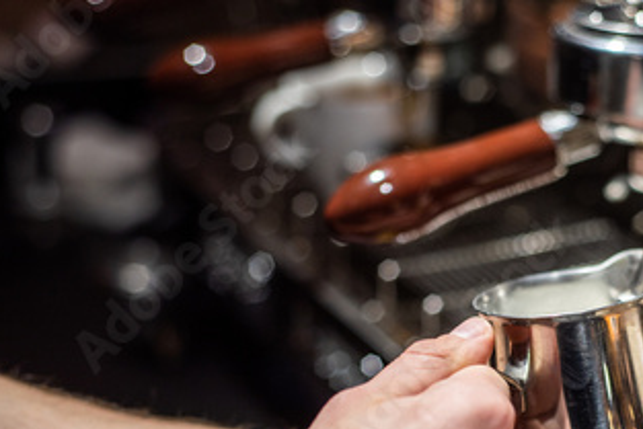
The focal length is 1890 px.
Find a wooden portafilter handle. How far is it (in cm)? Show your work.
Location: (455, 179)
Opposite edges: (327, 222), (592, 132)
Size in the image = sqrt((592 - 327)**2 + (222 - 132)**2) = 280 px
Actual size ~ 11.2 cm
Depth = focal length * actual size / size in the image = 1890 * 11.2 / 280 = 75.6 cm
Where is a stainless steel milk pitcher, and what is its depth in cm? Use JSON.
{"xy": [602, 427], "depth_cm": 65.4}
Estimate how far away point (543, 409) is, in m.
0.655
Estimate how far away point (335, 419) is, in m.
0.646
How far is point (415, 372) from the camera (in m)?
0.656
